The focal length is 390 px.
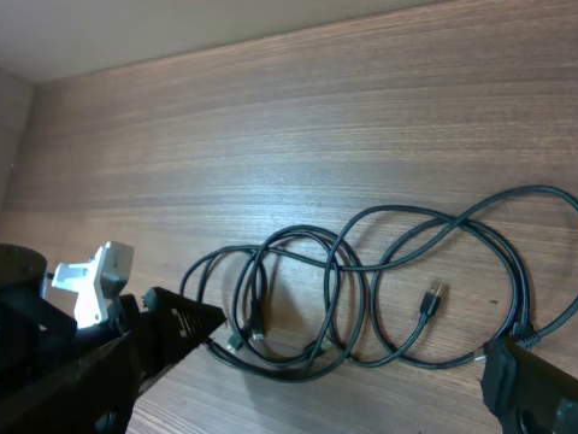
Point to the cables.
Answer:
[375,291]

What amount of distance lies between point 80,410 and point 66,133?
0.82 metres

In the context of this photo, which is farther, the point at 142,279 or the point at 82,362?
the point at 142,279

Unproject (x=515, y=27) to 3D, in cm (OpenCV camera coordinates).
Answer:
(21.8, -18.2, 35.6)

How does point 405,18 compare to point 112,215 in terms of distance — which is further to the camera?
point 112,215

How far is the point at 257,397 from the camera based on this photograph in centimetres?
43.0

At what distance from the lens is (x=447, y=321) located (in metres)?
0.34

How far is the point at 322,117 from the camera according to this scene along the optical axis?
18.01 inches

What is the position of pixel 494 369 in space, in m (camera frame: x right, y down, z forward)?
(0.049, 0.036, 0.089)

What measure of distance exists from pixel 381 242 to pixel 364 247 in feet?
0.06

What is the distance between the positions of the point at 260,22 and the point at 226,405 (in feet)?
1.55

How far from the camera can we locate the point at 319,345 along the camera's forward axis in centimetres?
39.1

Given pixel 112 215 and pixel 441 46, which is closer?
pixel 441 46

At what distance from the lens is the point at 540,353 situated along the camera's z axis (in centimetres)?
29.6

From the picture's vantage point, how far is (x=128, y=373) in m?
0.09

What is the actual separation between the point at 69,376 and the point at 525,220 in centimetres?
34.8

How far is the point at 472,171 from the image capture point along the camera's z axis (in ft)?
1.16

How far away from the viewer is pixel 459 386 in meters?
0.32
